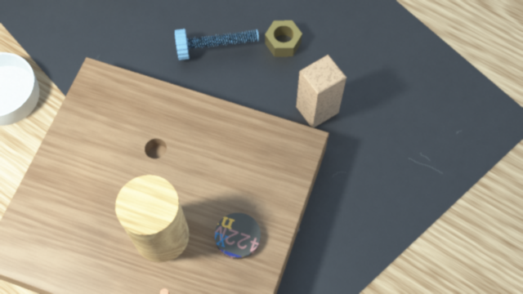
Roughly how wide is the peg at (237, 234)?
3.1 centimeters

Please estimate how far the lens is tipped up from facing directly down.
24 degrees

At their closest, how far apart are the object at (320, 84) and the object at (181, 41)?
6.1 centimeters

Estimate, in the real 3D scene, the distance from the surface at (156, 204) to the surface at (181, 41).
17.5 centimeters

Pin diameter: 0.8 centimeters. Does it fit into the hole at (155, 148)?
yes

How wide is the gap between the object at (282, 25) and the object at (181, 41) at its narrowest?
0.6 centimeters

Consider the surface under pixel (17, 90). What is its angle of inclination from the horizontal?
0 degrees

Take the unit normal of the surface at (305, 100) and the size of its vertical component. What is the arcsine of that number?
0 degrees

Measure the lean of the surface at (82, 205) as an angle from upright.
90 degrees

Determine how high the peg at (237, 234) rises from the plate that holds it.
0.6 centimeters

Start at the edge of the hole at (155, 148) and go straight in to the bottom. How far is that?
1.2 centimeters

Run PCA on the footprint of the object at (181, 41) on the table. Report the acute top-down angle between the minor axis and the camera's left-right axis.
82 degrees

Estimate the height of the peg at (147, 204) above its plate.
6.4 centimeters

